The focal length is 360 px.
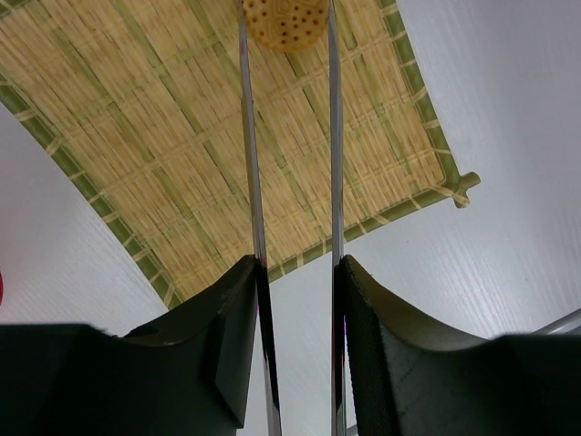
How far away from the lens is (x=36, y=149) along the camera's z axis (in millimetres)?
210

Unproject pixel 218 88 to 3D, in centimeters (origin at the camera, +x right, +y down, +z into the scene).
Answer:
(-4.2, -7.4, 20.5)

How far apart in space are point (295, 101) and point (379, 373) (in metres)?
0.174

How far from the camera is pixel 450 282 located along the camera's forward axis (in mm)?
277

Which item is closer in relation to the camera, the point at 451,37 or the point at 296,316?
the point at 451,37

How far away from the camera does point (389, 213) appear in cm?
23.6

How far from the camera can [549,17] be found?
215 millimetres

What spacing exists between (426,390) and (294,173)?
184 mm

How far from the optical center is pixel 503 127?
9.30 inches

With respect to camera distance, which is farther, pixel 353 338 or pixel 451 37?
pixel 451 37

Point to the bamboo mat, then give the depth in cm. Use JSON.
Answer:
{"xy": [136, 136], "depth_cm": 20.9}

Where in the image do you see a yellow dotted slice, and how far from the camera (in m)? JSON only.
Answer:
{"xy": [285, 23], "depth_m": 0.187}

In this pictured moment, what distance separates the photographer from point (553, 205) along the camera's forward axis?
0.262 m

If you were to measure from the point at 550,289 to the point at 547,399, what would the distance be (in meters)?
0.330

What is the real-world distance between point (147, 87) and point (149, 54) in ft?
0.057

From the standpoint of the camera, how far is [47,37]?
7.17 inches

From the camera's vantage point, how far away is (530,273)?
0.283 meters

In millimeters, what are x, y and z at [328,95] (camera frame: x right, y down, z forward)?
(23, -73, 212)

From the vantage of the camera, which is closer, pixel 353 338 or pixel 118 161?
pixel 353 338
